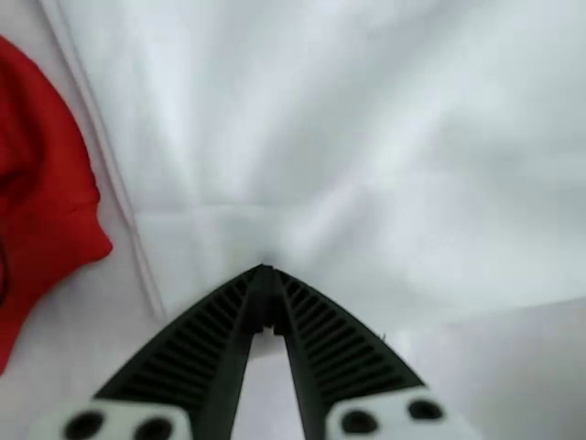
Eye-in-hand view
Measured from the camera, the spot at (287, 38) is 111 millimetres away.
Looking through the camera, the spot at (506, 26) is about 108 millimetres away.
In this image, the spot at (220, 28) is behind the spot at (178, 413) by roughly 38 millimetres.
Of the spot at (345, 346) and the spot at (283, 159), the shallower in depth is the spot at (345, 346).
